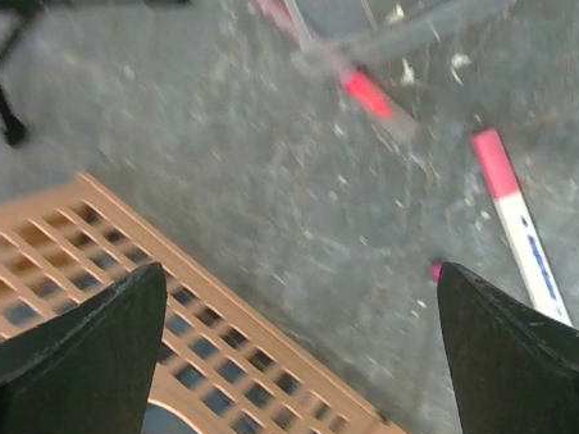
(1) If the aim is to nudge the pink marker located at column 513, row 211 so it ends up further from the pink pen located at column 373, row 99, should the gripper contact the pink marker located at column 513, row 211 on its right or left side from the camera's perspective?
Solution: left
(2) A person faces the camera. To push the pink pen located at column 373, row 99 toward the pink marker located at column 513, row 211, which way should they slide it, their left or right?
Solution: left
